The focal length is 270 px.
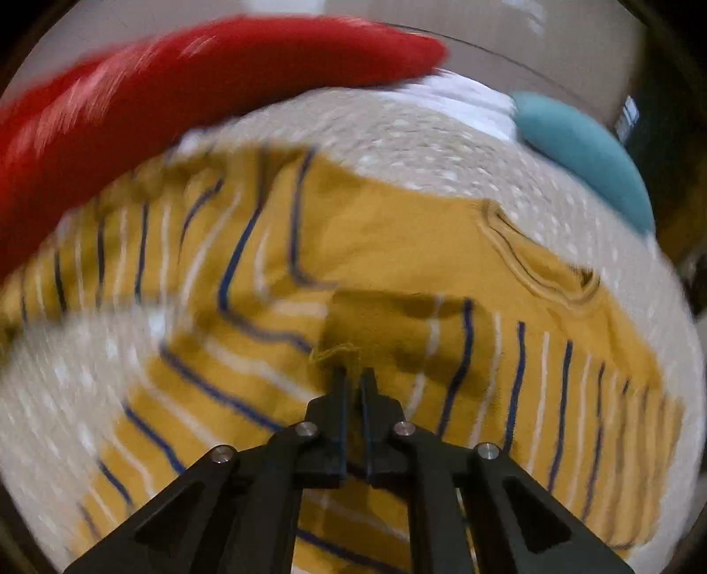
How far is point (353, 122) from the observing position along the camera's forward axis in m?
0.26

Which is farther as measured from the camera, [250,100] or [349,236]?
[250,100]

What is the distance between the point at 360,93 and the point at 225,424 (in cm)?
41.7

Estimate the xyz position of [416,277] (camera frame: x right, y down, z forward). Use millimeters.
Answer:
(38, -13, 146)

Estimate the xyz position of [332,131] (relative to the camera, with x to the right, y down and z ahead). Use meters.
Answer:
(-0.017, -0.177, 0.241)

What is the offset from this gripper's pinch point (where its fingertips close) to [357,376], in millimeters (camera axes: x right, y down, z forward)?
(3, -4, -16)

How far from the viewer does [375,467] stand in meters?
0.07

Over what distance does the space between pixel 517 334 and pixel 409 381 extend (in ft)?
0.24

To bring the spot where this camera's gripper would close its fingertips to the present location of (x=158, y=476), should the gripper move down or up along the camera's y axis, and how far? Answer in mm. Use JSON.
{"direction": "down", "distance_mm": 45}

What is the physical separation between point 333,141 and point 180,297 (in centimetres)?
20.0

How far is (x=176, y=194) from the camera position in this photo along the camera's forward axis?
0.17 meters

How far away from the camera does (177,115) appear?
0.20 metres

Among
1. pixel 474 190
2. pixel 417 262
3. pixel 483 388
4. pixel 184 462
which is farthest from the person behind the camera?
pixel 474 190

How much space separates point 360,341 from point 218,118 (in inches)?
12.38

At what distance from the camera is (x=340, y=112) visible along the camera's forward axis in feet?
0.88

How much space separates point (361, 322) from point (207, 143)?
9.39 inches

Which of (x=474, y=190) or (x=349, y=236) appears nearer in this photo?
(x=349, y=236)

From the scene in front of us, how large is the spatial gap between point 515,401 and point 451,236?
0.11 meters

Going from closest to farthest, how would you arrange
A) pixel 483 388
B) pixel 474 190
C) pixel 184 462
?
pixel 184 462
pixel 483 388
pixel 474 190

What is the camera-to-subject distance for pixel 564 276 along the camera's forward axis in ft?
0.53

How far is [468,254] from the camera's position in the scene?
0.534 ft

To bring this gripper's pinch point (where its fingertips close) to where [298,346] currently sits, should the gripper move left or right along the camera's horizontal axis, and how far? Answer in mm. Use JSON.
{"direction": "left", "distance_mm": 24}

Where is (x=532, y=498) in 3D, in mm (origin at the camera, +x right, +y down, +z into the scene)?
(47, 50, 43)

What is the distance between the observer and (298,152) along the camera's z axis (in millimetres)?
178

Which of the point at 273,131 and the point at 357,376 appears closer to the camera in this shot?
the point at 357,376

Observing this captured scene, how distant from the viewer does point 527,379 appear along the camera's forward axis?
4.77 inches

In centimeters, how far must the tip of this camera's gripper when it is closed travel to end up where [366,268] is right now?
5.9
